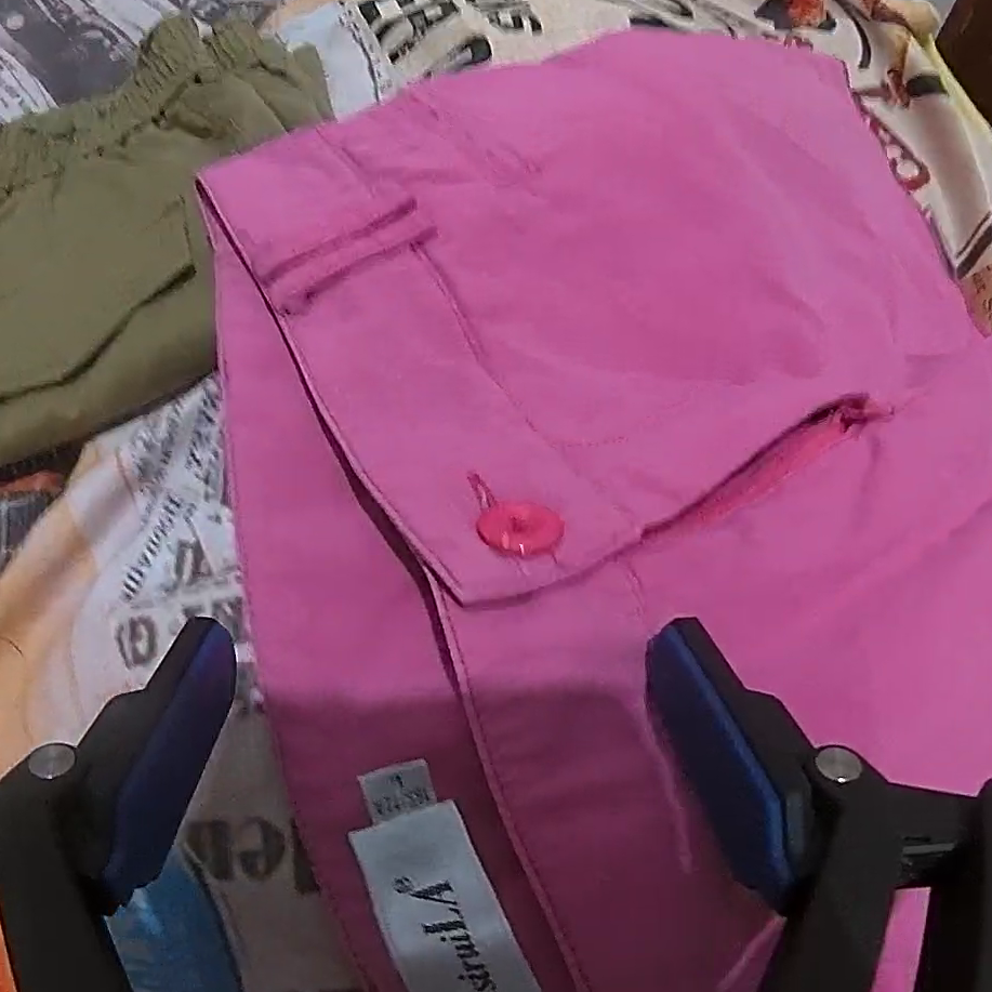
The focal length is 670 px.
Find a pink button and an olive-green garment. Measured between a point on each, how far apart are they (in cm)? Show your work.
Pink button: at (520, 527), depth ≈ 12.9 cm
Olive-green garment: at (7, 302), depth ≈ 21.3 cm
Gap across the image ≈ 19.7 cm
Depth gap = 21.3 - 12.9 = 8.4 cm
Total distance = sqrt(gap across the image^2 + depth gap^2) = sqrt(19.7^2 + 8.4^2) = 21.4 cm
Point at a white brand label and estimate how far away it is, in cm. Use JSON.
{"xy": [474, 960], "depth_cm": 8.3}
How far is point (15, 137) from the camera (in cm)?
24.9
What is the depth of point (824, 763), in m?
0.068
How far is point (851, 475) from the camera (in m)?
0.143
